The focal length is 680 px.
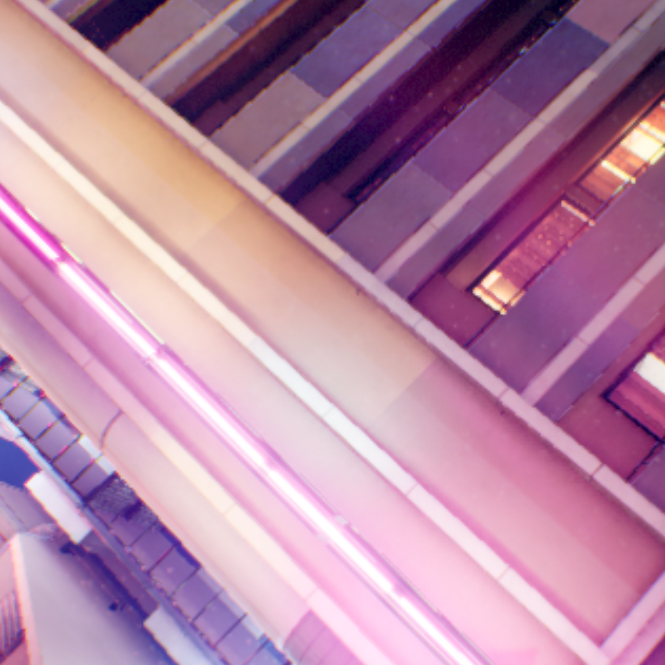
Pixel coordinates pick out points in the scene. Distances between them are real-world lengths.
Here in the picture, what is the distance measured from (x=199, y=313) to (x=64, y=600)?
314 inches

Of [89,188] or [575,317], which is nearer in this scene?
[575,317]

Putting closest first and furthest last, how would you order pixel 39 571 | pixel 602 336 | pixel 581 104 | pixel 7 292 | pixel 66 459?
pixel 602 336 < pixel 581 104 < pixel 7 292 < pixel 66 459 < pixel 39 571

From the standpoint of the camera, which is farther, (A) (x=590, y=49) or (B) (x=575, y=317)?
(A) (x=590, y=49)

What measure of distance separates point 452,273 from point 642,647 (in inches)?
281

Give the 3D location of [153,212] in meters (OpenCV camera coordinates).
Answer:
(-3.00, -1.97, 13.09)

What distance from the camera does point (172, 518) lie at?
10.7m

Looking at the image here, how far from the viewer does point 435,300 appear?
12247mm

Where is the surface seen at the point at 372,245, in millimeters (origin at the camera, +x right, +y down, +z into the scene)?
(747, -1339, 11488)

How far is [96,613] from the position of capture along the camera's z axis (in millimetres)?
15862

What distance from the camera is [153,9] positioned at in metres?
17.1

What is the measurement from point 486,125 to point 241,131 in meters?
4.36

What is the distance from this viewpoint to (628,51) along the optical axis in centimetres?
1203

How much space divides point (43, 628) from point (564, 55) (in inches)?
569

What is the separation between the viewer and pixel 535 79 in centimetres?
1223

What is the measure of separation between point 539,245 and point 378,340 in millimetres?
4021

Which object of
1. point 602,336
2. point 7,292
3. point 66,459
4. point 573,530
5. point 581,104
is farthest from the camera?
point 66,459

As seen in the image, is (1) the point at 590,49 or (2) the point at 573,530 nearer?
(2) the point at 573,530

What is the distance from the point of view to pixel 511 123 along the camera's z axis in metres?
11.9

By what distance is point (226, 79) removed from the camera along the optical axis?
50.2 ft

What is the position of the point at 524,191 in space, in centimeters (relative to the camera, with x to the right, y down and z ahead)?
(368, -259, 1285)

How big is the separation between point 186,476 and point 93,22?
35.4 ft

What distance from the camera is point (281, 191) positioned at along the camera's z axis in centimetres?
1254
